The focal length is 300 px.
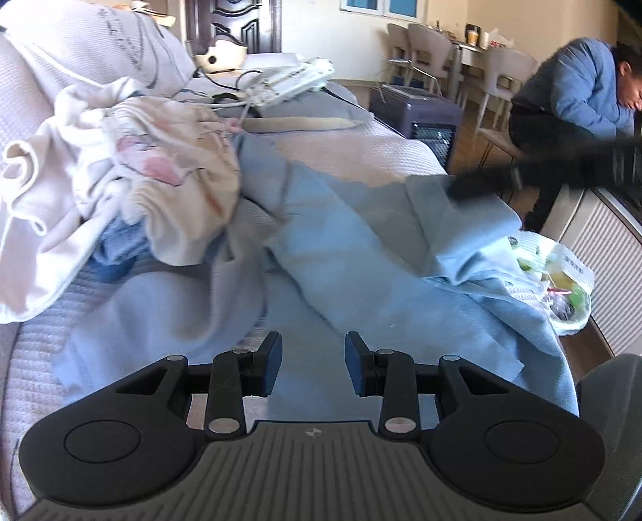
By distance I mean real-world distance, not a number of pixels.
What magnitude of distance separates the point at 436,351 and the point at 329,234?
14.2cm

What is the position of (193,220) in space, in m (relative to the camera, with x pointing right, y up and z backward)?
(-0.096, 0.040, -0.230)

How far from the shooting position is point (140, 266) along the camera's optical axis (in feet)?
0.803

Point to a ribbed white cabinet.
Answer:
(601,256)

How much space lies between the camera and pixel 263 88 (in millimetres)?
479

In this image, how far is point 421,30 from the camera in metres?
1.789

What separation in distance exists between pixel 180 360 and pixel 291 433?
4.9 cm

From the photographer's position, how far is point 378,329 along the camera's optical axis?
237 mm

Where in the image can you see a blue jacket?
(577, 92)

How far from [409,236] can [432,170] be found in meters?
0.178

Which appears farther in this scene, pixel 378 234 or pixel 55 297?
pixel 378 234

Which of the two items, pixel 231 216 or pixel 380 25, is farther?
pixel 380 25

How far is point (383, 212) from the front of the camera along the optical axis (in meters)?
0.319

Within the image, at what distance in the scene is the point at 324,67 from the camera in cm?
49.0

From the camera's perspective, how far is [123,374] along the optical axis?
0.181 meters

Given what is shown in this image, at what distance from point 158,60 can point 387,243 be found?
108.6 cm

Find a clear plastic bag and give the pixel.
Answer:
(561, 281)

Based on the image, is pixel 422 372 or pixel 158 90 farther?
pixel 158 90

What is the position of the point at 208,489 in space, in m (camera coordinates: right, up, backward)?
(-0.019, -0.040, -0.042)

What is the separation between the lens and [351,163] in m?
0.405

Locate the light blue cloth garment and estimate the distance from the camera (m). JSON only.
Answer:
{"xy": [360, 256], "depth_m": 0.276}
